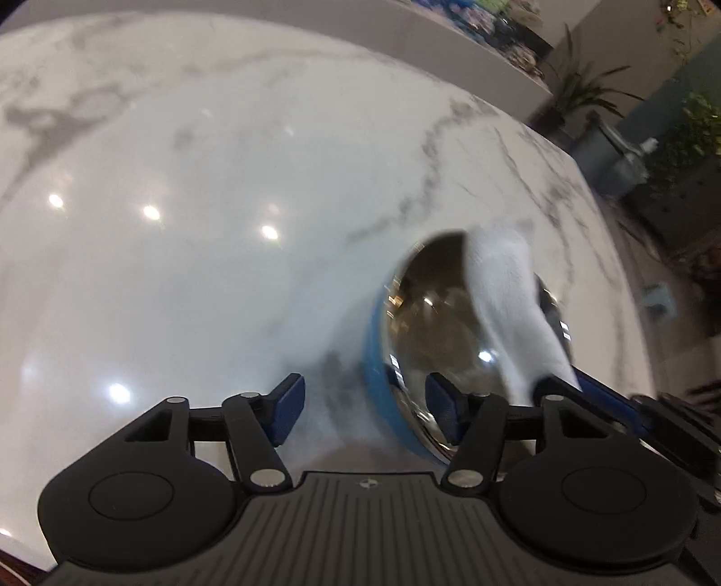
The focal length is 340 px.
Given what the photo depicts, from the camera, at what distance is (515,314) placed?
145 mm

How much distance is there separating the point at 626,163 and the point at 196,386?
7.496ft

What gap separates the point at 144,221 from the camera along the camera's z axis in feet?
0.550

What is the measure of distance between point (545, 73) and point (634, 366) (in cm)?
167.4

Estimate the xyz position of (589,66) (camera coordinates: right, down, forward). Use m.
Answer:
(1.147, -1.211, 1.128)

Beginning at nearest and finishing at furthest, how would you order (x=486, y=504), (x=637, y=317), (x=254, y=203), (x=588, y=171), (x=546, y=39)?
1. (x=486, y=504)
2. (x=254, y=203)
3. (x=637, y=317)
4. (x=546, y=39)
5. (x=588, y=171)

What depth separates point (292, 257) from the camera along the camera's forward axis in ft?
0.661

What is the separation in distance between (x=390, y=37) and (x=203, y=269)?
4.339 feet

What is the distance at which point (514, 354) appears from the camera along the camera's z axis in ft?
0.474

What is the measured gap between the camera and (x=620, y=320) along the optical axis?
1.214ft

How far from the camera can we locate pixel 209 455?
0.136 metres

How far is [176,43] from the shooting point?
9.29 inches

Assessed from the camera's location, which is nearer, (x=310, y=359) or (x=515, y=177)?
(x=310, y=359)

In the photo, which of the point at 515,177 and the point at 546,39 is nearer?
the point at 515,177

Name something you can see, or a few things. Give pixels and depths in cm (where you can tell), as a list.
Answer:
- bowl (433, 325)
- cloth (509, 298): 14.7 cm

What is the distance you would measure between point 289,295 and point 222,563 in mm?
162

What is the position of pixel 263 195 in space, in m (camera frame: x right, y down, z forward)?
(-0.069, -0.070, 0.209)

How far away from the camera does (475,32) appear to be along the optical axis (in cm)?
102.5
